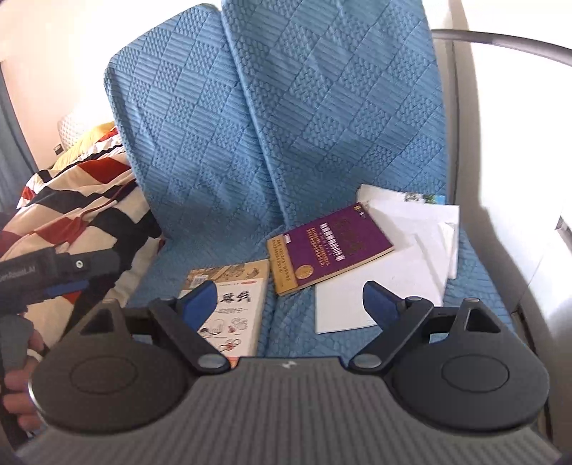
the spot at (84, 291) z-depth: 16in
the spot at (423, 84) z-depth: 15in
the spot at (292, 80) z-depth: 16in
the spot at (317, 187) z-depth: 21in
